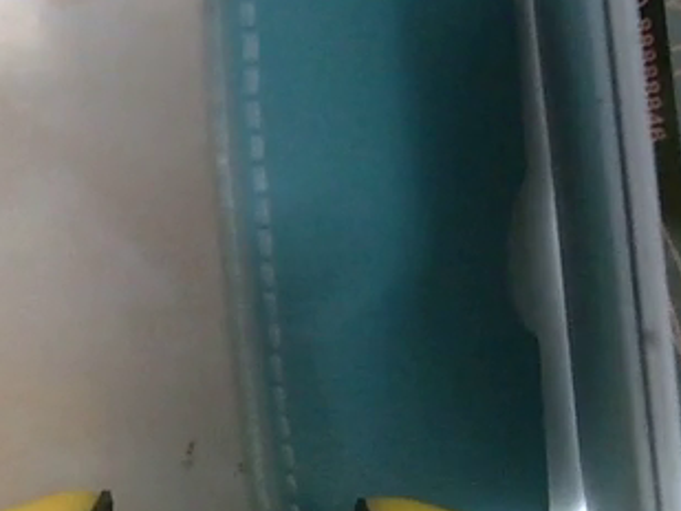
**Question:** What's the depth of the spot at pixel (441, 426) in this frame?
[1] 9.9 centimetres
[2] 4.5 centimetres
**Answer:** 1

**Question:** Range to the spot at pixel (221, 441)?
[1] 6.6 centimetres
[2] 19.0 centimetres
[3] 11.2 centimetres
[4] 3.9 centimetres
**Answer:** 3

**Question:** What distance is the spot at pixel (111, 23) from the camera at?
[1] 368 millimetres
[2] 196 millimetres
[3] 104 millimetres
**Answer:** 3

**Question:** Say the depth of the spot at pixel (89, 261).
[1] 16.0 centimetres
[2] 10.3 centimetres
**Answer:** 2

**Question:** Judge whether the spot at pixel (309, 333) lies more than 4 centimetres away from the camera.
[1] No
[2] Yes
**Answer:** 2

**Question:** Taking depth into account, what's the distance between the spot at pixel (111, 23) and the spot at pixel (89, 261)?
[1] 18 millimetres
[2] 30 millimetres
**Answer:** 2

